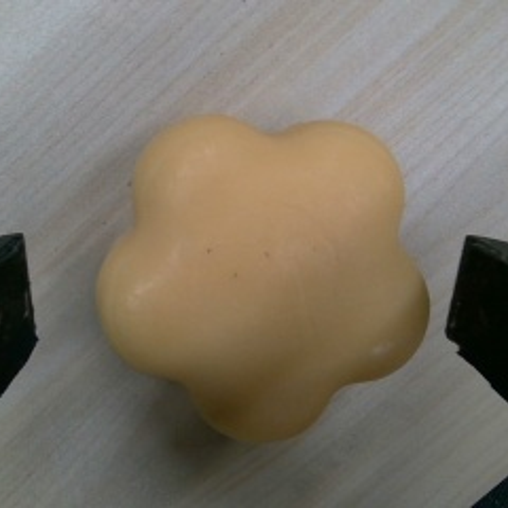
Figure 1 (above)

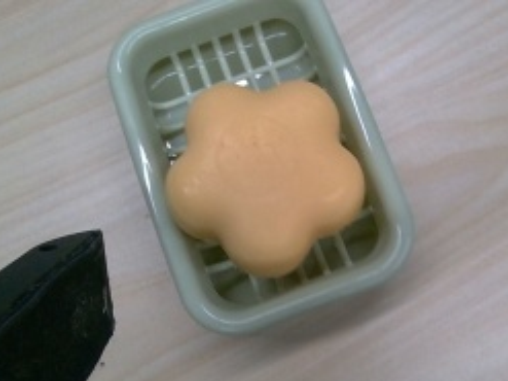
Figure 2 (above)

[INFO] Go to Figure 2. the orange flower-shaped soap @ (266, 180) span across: 6.4 cm.
